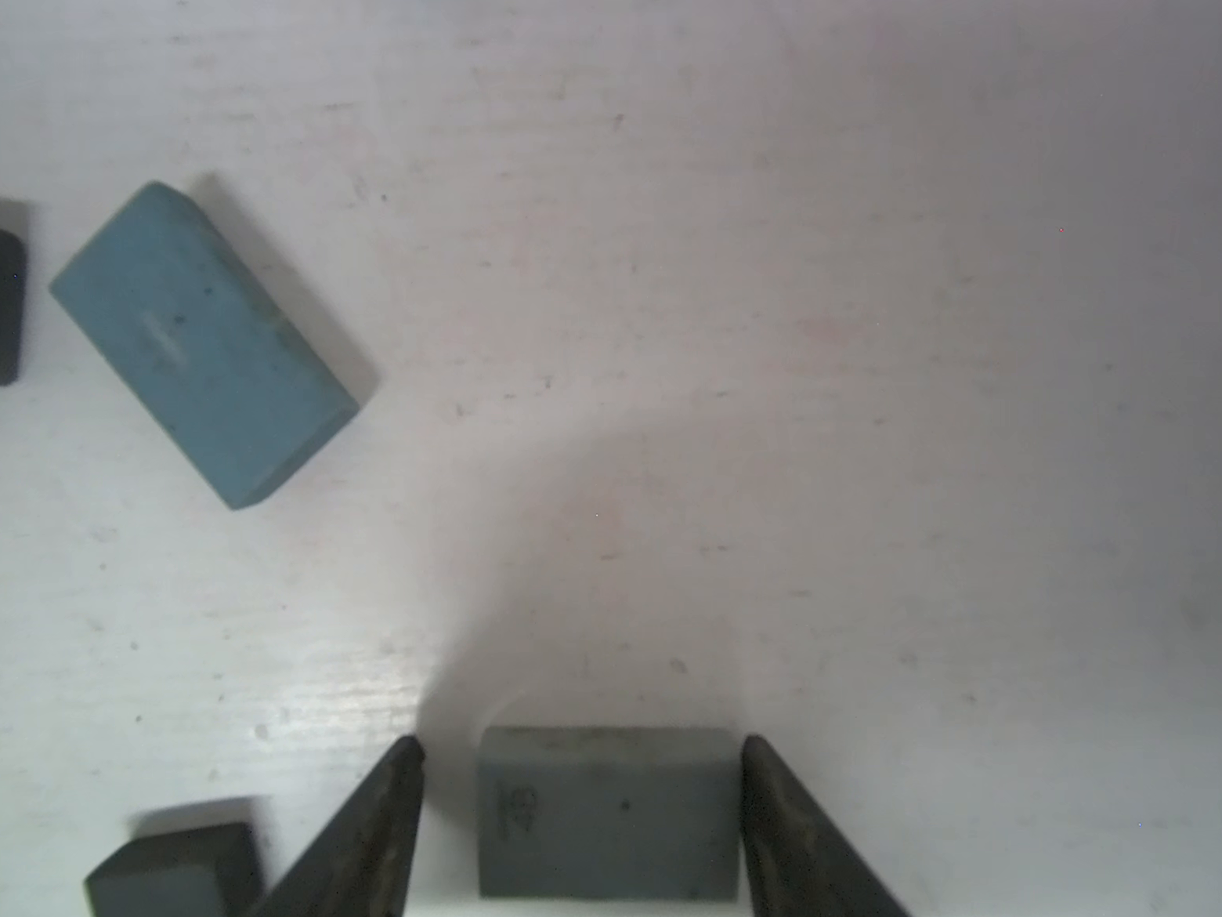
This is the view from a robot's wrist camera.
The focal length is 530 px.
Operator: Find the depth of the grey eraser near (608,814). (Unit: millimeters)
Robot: That's 85 mm.
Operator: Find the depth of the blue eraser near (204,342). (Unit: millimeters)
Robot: That's 80 mm.
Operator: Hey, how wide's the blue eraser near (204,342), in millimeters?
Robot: I'd estimate 25 mm.
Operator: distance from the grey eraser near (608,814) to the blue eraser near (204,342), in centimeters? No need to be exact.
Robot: 9 cm or so.
